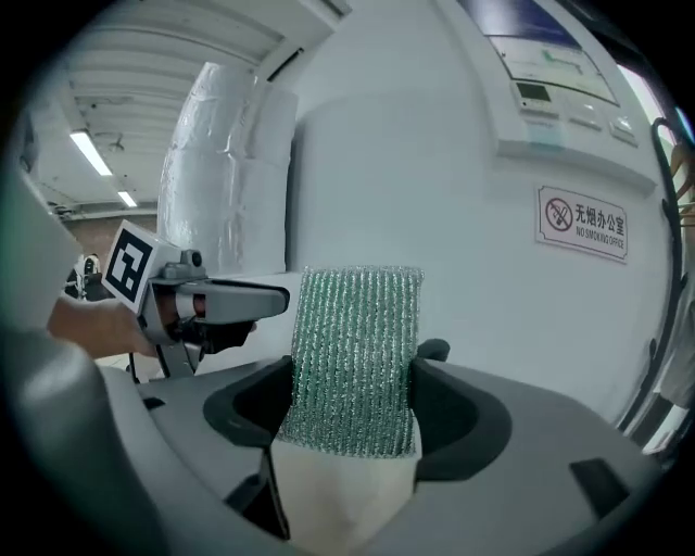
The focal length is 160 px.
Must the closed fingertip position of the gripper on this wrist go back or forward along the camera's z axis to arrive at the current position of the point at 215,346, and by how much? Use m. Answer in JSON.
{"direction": "forward", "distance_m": 0.048}

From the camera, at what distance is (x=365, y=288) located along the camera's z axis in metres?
0.094

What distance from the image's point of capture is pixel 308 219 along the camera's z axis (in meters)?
0.524

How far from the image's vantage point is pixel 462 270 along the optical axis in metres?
0.296

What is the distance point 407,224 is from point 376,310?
325 mm

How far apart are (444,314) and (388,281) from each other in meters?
0.302

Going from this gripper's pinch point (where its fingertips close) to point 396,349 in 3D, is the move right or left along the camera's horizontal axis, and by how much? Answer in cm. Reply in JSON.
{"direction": "right", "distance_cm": 3.2}

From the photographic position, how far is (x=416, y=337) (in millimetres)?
82

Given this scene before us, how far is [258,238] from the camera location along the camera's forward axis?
44.2cm

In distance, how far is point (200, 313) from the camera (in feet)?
0.372

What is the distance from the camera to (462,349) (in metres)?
0.296

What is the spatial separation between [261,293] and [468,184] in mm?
409

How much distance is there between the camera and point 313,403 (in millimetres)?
75

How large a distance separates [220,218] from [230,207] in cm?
4.0

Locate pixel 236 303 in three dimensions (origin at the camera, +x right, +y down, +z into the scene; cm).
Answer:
(-9.8, 2.3, 12.6)

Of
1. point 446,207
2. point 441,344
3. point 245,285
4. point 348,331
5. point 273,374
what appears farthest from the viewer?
point 446,207

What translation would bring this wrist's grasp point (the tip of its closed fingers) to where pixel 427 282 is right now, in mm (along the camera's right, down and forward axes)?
(181, -42, 234)

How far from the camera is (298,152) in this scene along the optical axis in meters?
0.527

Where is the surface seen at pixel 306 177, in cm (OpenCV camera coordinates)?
(-14.5, -35.1, 51.3)

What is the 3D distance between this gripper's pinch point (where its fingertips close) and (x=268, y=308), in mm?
83

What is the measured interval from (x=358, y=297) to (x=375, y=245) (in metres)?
0.333

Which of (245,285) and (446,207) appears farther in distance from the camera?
(446,207)

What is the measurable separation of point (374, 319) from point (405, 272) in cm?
3.4

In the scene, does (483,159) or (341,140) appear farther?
(341,140)

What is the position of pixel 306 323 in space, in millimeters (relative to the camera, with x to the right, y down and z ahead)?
(-24, 26, 92)

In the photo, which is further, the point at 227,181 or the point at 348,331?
the point at 227,181

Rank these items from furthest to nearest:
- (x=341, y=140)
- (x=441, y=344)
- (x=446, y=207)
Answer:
(x=341, y=140)
(x=446, y=207)
(x=441, y=344)
